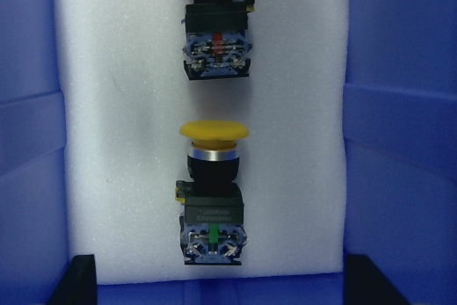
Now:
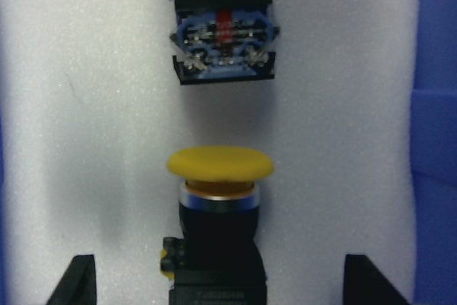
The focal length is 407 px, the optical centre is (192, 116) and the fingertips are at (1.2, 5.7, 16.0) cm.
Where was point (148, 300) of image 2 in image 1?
[164, 224]
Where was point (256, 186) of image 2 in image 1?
[237, 145]
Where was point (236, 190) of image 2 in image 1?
[224, 147]
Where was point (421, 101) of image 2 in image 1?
[349, 91]
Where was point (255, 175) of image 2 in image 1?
[236, 137]
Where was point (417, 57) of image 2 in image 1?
[347, 61]
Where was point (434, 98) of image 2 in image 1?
[358, 90]
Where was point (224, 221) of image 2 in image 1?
[216, 166]
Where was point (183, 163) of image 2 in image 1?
[189, 130]
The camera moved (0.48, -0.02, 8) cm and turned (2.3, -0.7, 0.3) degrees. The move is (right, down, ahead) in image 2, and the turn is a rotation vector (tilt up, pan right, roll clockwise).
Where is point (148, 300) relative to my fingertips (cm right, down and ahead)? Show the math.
In image 1: (164, 224)
Lens distortion: small
Corrected for the turn = (164, 224) rotated by (-2.3, 0.7, -0.3) degrees = (169, 242)
Shift in y = 242 - 300 = -58 px
Pixels from centre = 242 - 116 = 126 px
Depth = (focal length * move down - pixels from centre * move ahead) / shift = (407 * (-0.02) - 126 * 8) / (-58) = (-8.14 - 1008) / (-58) = -1016.14 / (-58) = 17.5 cm
Right of the camera = (x - centre x) * depth / focal length = (148 - 192) * 17.5 / 407 = -1.9 cm
Down from the camera = (y - centre y) * depth / focal length = (300 - 116) * 17.5 / 407 = 7.9 cm
From the fingertips = (right, down, depth) - fingertips = (-1.9, 7.9, 17.5) - (1.2, 5.7, 16.0) = (-3.1, 2.2, 1.5) cm
Between the fingers? no
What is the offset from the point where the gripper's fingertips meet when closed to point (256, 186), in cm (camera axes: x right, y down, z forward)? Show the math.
In image 1: (237, 145)
Lens distortion: small
Corrected for the turn = (237, 145) rotated by (-2.3, 0.7, -0.3) degrees = (242, 161)
Shift in y = 161 - 186 = -25 px
Pixels from centre = 161 - 116 = 45 px
Depth = (focal length * move down - pixels from centre * move ahead) / shift = (407 * (-0.02) - 45 * 8) / (-25) = (-8.14 - 360) / (-25) = -368.14 / (-25) = 14.7 cm
Right of the camera = (x - centre x) * depth / focal length = (256 - 192) * 14.7 / 407 = 2.3 cm
Down from the camera = (y - centre y) * depth / focal length = (186 - 116) * 14.7 / 407 = 2.5 cm
From the fingertips = (right, down, depth) - fingertips = (2.3, 2.5, 14.7) - (1.2, 5.7, 16.0) = (1.1, -3.2, -1.3) cm
Between the fingers? no
